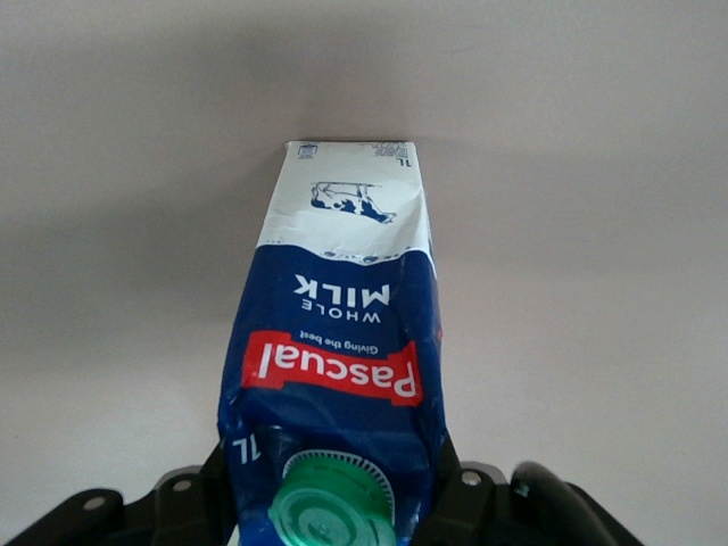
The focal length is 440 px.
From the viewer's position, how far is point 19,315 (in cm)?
33.3

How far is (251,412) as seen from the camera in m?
0.115

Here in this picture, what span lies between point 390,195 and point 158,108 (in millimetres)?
149

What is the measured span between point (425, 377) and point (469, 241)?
0.194 m

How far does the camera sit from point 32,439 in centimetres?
41.9

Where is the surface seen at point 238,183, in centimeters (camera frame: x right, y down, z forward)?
(-8.1, -5.7, 27.7)

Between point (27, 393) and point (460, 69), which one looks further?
point (27, 393)

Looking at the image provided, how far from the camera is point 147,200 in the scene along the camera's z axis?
0.925 ft

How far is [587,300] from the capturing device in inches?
13.22

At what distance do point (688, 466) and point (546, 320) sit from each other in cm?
29.4

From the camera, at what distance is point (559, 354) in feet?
1.208

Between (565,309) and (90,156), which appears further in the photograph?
(565,309)

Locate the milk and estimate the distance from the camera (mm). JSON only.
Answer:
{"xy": [336, 330], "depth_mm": 137}

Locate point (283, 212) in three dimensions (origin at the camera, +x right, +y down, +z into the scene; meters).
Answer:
(-0.036, -0.027, 0.189)

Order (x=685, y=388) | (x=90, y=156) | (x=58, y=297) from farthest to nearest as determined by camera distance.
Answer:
(x=685, y=388) > (x=58, y=297) > (x=90, y=156)

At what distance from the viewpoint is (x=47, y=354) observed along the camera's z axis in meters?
0.356

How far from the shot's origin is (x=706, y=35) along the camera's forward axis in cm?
23.4

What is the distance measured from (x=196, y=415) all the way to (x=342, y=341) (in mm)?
328
